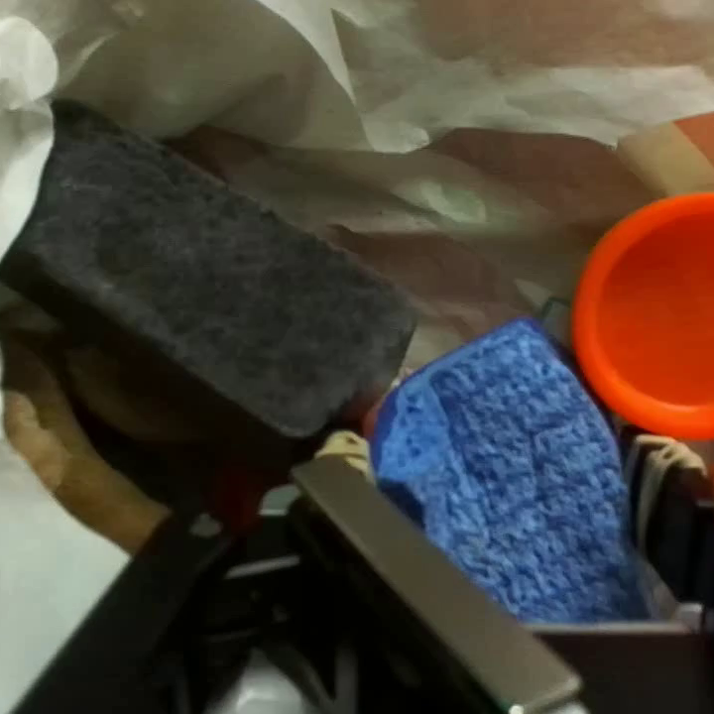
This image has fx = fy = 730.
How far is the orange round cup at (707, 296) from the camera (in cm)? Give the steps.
Real span ≈ 5.1 cm
Opposite edges: (707, 193), (707, 440)
Span in the image = 440 - 193 = 247 px
Distance from the camera = focal length × real span / span in the image = 730 × 5.1 / 247 = 15.1 cm
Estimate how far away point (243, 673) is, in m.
0.106
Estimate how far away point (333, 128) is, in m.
0.204
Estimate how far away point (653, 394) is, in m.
0.156
